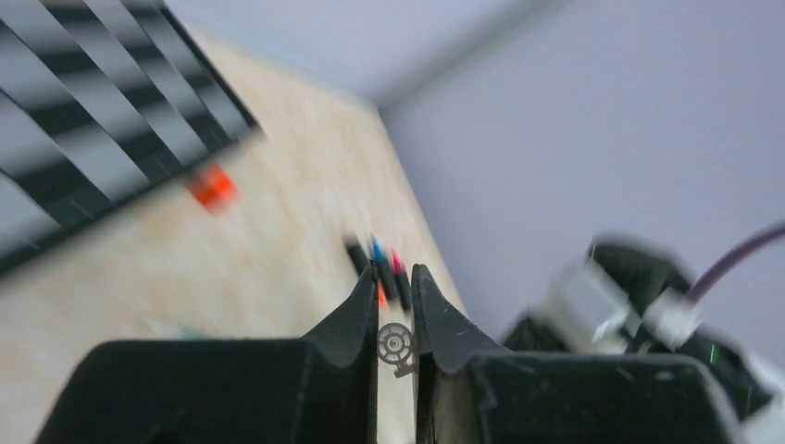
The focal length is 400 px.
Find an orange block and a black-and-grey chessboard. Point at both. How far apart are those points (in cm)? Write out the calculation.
Orange block: pixel (213, 187), depth: about 35.5 cm
Black-and-grey chessboard: pixel (73, 120), depth: about 26.2 cm
Difference across the image: about 6.2 cm
Depth difference = 35.5 - 26.2 = 9.3 cm
Straight-line distance = sqrt(difference across the image^2 + depth difference^2) = sqrt(6.2^2 + 9.3^2) = 11.2 cm
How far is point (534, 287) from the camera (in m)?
0.773
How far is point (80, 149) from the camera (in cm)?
25.8
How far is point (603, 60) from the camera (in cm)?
70.7
